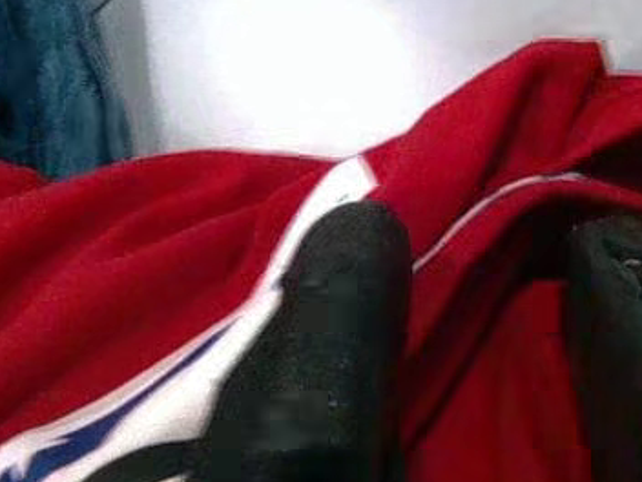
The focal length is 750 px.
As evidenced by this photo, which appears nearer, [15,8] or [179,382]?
[179,382]

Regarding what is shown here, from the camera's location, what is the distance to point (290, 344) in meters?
0.069

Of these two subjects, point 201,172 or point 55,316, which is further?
point 201,172

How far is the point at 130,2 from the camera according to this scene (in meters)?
0.266

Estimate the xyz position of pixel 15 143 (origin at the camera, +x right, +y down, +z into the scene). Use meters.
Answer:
(-0.093, -0.030, 0.240)

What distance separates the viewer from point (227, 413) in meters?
0.065

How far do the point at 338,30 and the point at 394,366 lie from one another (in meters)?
0.153

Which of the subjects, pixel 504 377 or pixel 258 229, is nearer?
pixel 504 377

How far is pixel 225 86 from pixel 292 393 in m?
0.176

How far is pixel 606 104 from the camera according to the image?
0.115m

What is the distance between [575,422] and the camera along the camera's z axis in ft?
0.308

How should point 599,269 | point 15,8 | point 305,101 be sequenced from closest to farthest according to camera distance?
point 599,269 < point 305,101 < point 15,8

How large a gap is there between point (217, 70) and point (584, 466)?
0.572ft

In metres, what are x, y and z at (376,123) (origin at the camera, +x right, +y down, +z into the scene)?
(0.015, -0.030, 0.191)

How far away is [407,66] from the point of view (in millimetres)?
192

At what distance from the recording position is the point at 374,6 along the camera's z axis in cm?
20.4

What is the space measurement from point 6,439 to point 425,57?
0.127m

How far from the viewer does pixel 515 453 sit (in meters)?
0.098

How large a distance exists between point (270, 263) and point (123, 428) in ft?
0.128

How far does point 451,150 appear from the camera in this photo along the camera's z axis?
0.370 ft

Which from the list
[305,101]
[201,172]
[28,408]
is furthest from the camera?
[305,101]

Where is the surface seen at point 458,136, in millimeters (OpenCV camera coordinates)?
(22, -16, 113)
